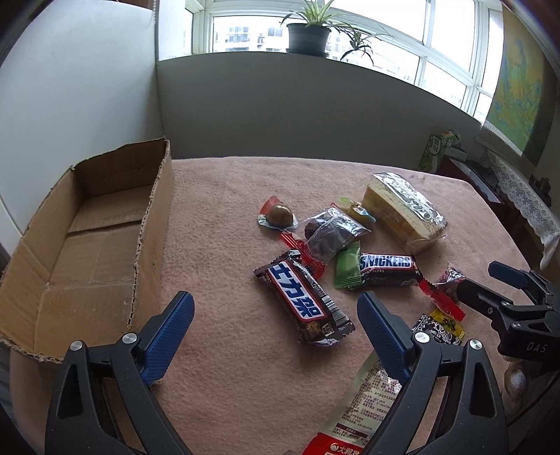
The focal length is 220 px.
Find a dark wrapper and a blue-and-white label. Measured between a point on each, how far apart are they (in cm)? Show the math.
Dark wrapper: pixel (323, 324), depth ≈ 13.4 cm
Blue-and-white label: pixel (282, 275), depth ≈ 15.8 cm
Difference across the image ≈ 4.1 cm
Depth difference = 15.8 - 13.4 = 2.4 cm
Total distance = sqrt(difference across the image^2 + depth difference^2) = sqrt(4.1^2 + 2.4^2) = 4.8 cm
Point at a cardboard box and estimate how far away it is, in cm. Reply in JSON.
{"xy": [100, 280], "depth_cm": 14.8}
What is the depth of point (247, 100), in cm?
60.7
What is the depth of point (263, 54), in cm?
49.6
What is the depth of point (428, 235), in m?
0.19
